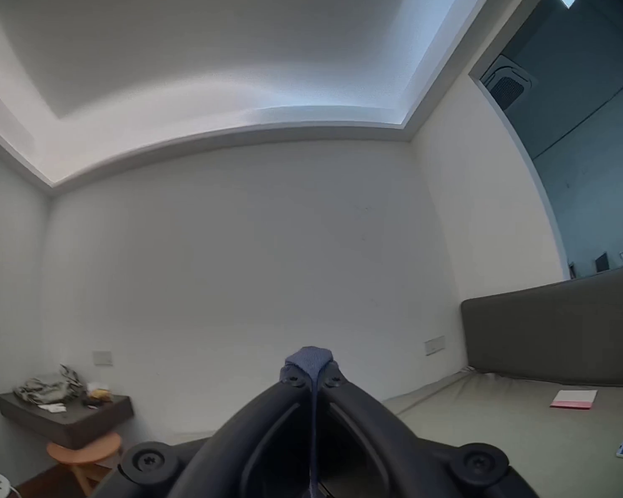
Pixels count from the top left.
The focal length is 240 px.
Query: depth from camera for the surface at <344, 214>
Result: 153.5 cm
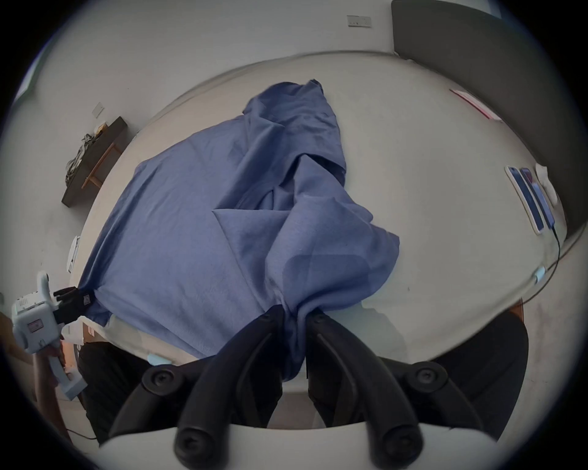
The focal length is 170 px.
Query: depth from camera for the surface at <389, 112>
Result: 24.4 cm
